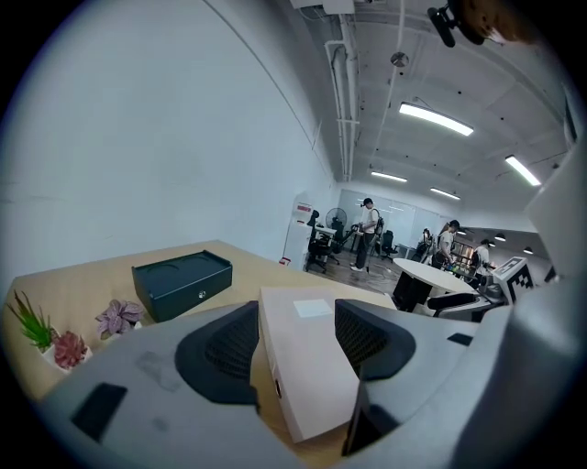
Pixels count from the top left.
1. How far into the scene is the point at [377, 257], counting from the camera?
463.5 centimetres
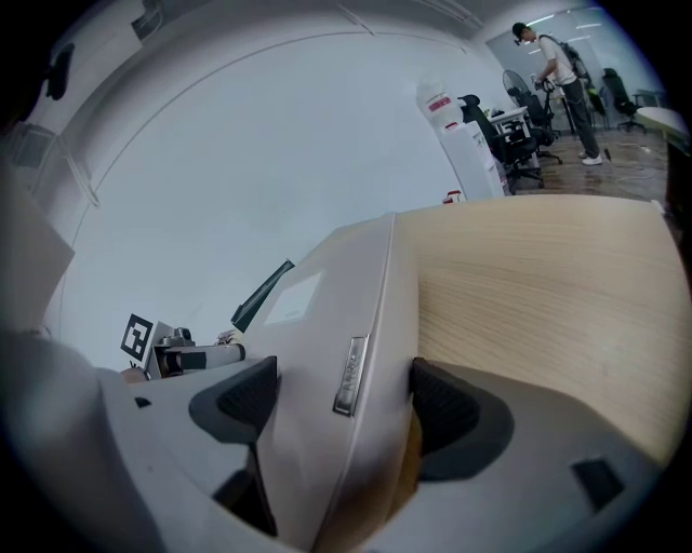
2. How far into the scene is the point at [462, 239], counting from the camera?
18.6 centimetres
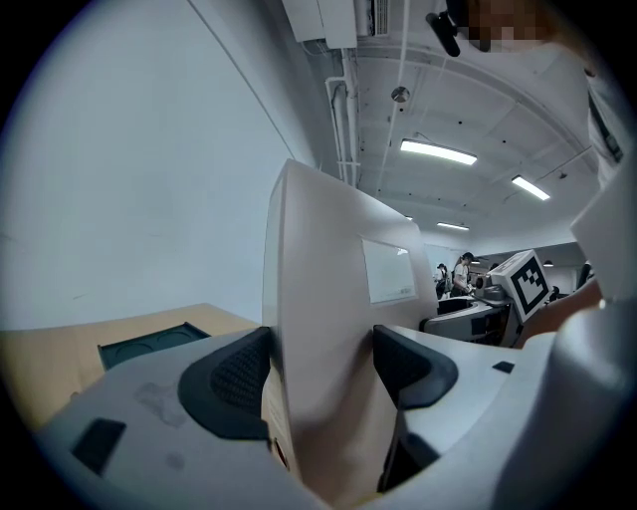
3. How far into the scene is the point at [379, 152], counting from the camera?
288.6 centimetres
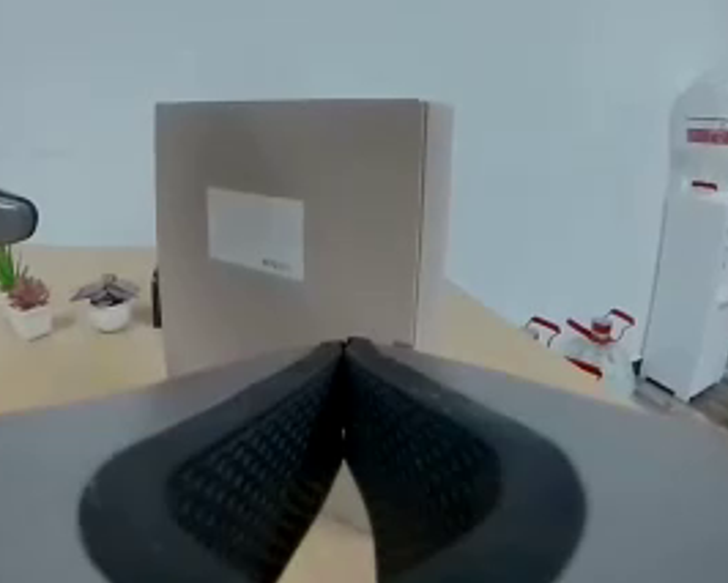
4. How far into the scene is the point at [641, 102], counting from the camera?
127.6 centimetres
